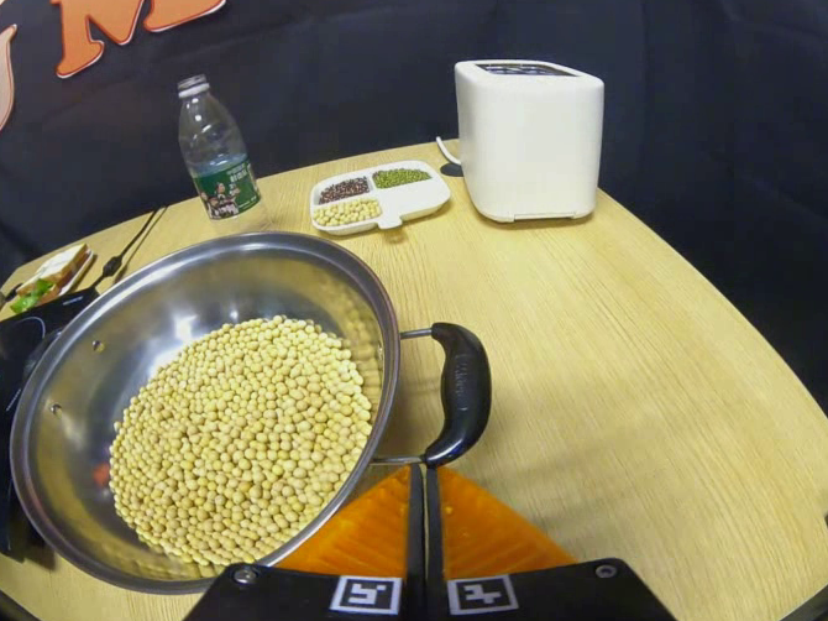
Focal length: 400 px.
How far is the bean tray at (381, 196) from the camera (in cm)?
45.4
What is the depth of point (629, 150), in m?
0.647
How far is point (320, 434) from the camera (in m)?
0.207
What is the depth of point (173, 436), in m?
0.207
